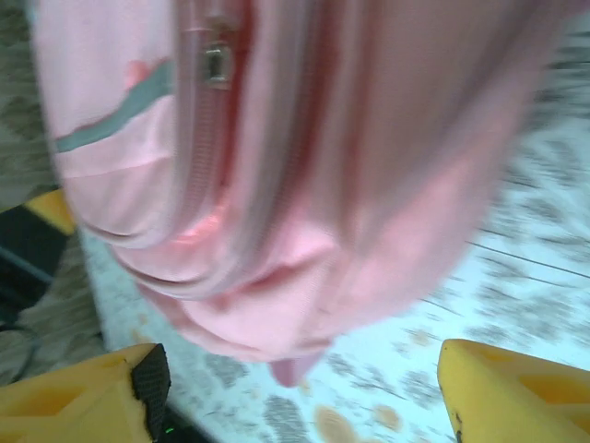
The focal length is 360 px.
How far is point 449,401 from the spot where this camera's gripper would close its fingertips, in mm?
38

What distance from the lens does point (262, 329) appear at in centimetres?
14.5

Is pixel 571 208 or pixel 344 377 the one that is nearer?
pixel 571 208

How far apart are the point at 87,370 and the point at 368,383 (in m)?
0.201

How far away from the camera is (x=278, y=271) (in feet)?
0.437

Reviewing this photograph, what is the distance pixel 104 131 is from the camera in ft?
0.620

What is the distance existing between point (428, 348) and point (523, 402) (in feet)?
0.491

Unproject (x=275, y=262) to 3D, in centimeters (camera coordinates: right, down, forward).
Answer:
(-0.8, 1.5, 13.1)

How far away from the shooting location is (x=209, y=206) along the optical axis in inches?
5.33

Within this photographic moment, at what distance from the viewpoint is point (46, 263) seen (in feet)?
0.833

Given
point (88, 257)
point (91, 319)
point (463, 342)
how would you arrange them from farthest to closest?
point (91, 319) → point (88, 257) → point (463, 342)

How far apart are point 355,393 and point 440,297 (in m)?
0.105

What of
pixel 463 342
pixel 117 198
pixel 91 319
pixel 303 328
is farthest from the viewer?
pixel 91 319

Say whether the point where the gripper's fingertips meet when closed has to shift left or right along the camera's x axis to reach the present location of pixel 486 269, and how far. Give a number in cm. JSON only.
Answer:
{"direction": "right", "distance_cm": 8.8}

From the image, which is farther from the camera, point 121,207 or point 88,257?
point 88,257

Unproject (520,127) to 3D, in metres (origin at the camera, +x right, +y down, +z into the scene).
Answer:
(0.092, -0.038, 0.147)

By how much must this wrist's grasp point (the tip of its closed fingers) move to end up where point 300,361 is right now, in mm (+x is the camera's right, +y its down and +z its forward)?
(1, 72, 183)

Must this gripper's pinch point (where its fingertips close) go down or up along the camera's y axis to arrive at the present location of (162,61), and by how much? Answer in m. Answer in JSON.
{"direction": "up", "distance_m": 0.099}

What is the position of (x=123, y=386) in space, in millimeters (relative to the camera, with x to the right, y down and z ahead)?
(-35, 34, 73)

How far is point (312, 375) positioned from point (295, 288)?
172 millimetres

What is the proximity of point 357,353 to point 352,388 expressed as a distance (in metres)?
0.029

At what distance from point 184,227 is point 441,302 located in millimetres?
135

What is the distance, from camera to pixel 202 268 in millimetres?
140

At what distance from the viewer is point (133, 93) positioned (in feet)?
0.538

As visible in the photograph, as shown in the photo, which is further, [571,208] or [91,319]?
[91,319]

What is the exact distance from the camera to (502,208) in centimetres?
15.9

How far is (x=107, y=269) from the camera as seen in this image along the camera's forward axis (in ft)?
1.752
